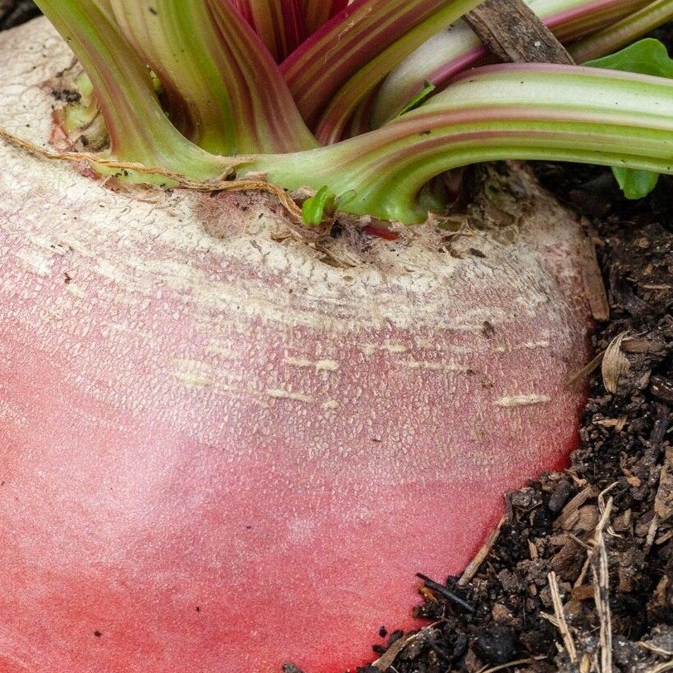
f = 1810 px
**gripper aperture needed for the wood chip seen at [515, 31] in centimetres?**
0.8 cm.

